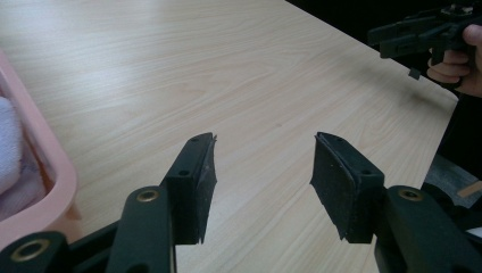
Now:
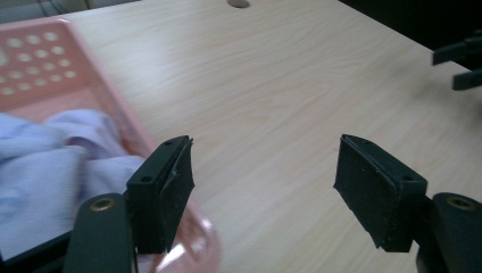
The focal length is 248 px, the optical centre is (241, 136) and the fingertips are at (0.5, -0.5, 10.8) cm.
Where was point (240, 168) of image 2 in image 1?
[165, 139]
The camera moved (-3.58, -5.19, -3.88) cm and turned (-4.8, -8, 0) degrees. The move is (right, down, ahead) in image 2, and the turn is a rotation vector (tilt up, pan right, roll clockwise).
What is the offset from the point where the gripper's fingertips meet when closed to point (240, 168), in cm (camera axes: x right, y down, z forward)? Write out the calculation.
Match in image 1: (165, 139)
Lens distortion: small
Corrected for the turn = (165, 139) rotated by (4.8, 8, 0) degrees = (201, 118)
Disparity in y = 118 - 168 = -50 px
Pixels from centre = 118 - 136 = -18 px
Depth = (focal length · move down - pixels from centre · move ahead) / disparity = (248 · (-5.19) - (-18) · (-3.88)) / (-50) = (-1287.12 - 69.84) / (-50) = -1356.96 / (-50) = 27.1 cm
Right of the camera = (x - centre x) · depth / focal length = (240 - 241) · 27.1 / 248 = -0.1 cm
Down from the camera = (y - centre y) · depth / focal length = (168 - 136) · 27.1 / 248 = 3.5 cm
Offset = (right, down, depth) - fingertips = (-0.1, 3.5, 27.1) - (0.5, -0.5, 10.8) = (-0.6, 4.0, 16.3) cm
Between the fingers? no
